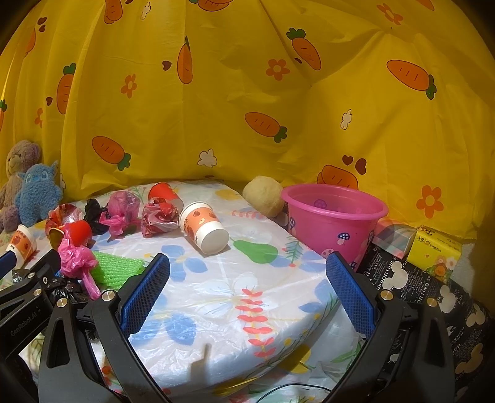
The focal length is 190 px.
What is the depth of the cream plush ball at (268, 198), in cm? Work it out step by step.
Actual size: about 13.7 cm
Edges: (251, 181), (281, 210)
Apparent size = sqrt((281 - 251)^2 + (210 - 181)^2) = 42 px
Depth = focal length * actual size / apparent size = 190 * 13.7 / 42 = 62.0 cm
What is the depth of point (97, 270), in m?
0.201
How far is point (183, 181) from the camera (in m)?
0.638
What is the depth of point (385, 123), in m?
0.394
